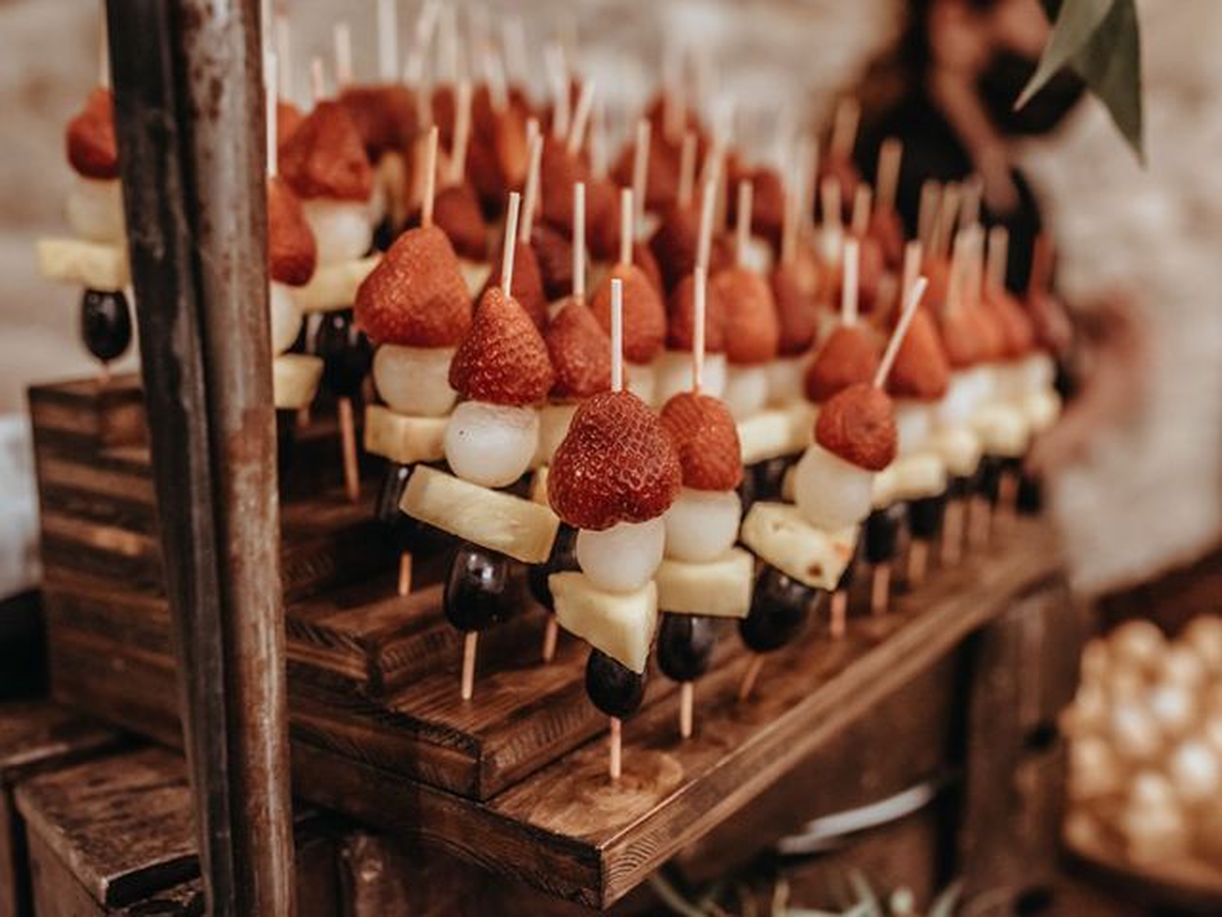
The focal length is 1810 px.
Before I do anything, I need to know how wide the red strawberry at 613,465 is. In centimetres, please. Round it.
Around 3 cm

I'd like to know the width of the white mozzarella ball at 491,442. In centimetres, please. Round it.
Around 2 cm

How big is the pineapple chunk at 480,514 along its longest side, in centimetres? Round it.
Around 4 cm

